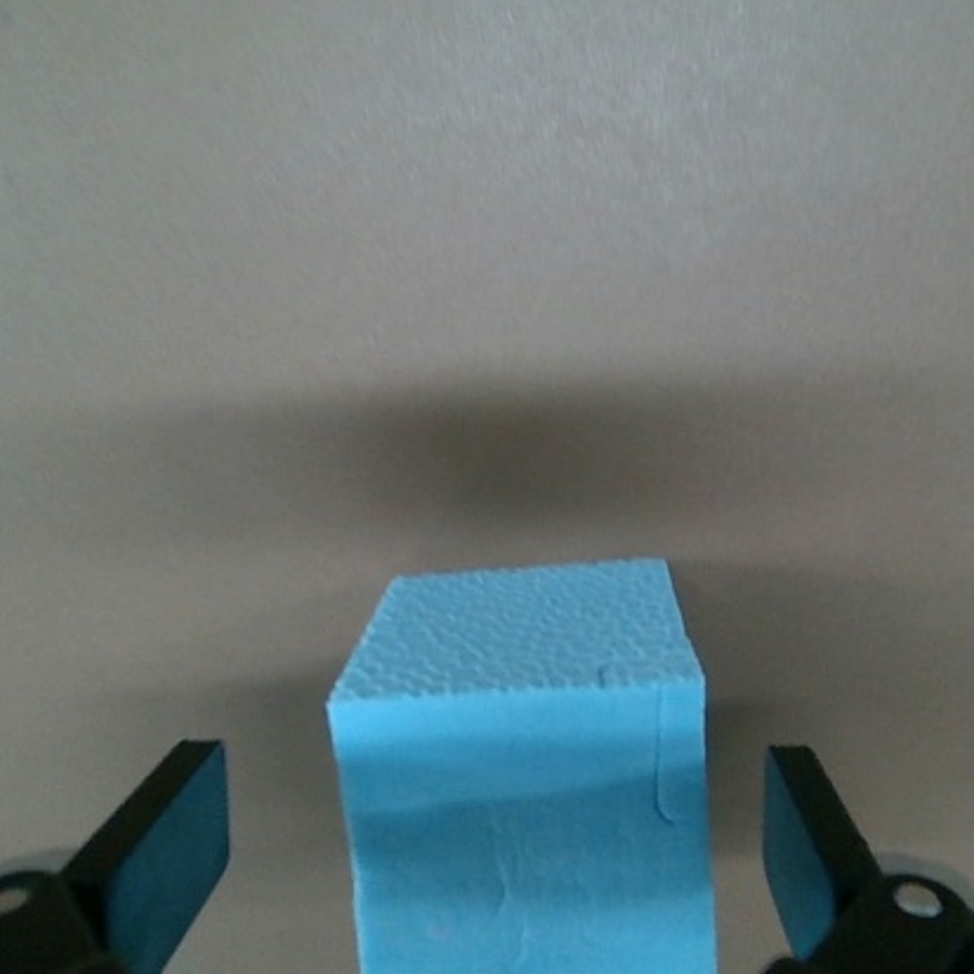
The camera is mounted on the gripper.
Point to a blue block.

(520,774)

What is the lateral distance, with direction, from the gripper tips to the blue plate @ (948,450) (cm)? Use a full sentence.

I can't answer that: there isn't a blue plate in the photo.

